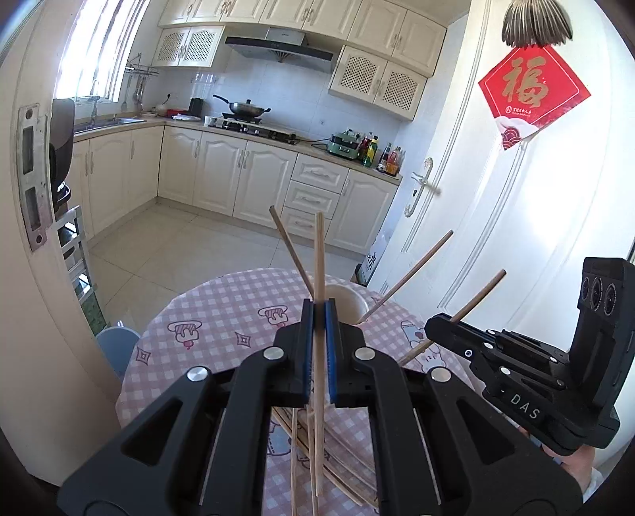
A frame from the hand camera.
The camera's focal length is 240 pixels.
1. What is the range offset of the light stick at (318, 254) behind the spot at (334, 357)? Give it in cm.
7.8 centimetres
2. Depth reading at the spot at (154, 376)? Give it in cm.
22.1 centimetres
3. Depth to the cup at (344, 303), please. Give it in cm.
33.3 centimetres
